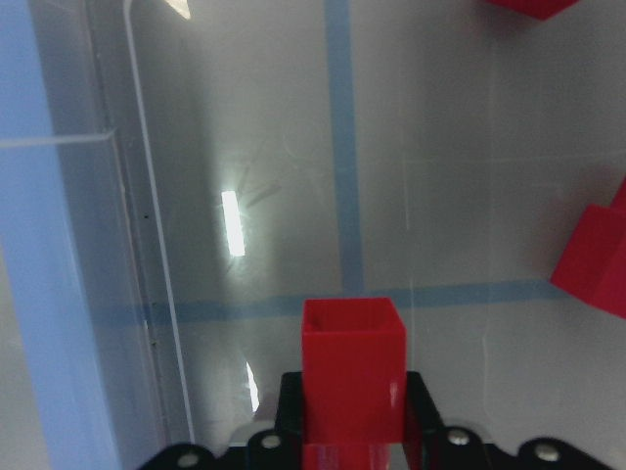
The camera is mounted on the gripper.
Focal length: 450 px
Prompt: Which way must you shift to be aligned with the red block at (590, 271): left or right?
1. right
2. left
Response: 1

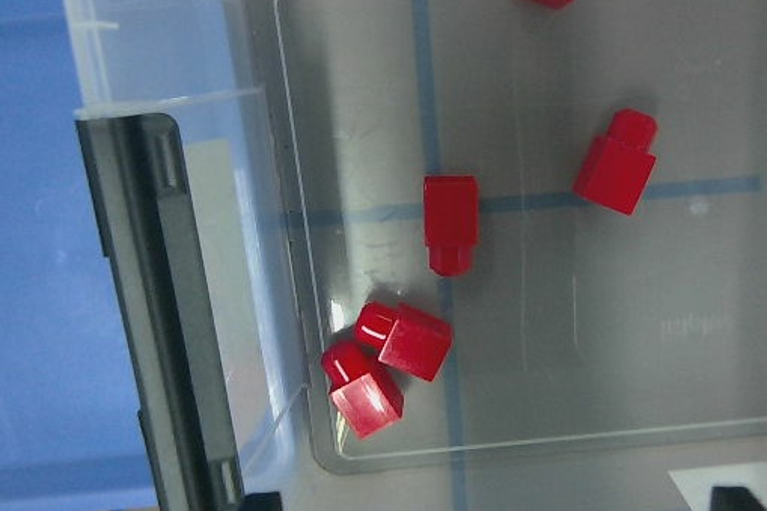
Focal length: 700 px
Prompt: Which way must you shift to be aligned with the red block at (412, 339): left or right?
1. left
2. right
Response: 1

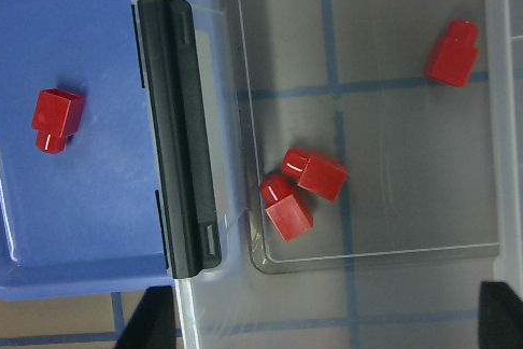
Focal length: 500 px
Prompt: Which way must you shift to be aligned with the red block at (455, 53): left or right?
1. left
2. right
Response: 2

